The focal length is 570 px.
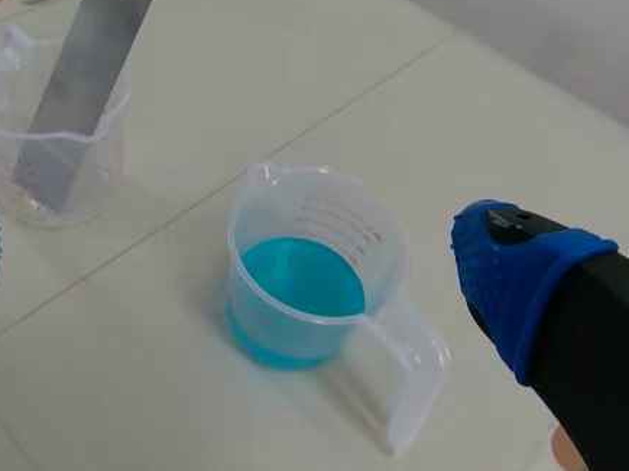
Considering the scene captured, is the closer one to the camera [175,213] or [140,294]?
[140,294]

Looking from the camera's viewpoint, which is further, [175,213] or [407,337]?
[175,213]

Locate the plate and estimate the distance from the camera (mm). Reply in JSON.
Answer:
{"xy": [83, 81], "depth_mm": 330}

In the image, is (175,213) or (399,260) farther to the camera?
(175,213)

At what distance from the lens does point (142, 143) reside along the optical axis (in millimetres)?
409

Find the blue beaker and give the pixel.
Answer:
(305, 275)

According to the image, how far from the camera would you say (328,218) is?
1.061 feet

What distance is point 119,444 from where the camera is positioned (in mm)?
288

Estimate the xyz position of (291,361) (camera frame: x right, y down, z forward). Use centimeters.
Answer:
(-1.3, 6.9, 31.5)

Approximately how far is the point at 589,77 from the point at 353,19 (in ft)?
0.961

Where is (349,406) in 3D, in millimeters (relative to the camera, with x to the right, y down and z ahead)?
(19, 97, 328)

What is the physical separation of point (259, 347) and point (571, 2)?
0.540 m

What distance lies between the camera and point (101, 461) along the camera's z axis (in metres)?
0.281

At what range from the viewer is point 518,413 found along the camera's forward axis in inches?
13.73

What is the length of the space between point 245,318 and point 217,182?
0.137 metres

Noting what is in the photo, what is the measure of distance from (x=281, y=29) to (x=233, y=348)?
0.324 m

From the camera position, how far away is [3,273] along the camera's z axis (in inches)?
12.82

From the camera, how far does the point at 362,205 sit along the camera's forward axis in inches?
12.39

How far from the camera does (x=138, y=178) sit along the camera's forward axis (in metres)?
0.390
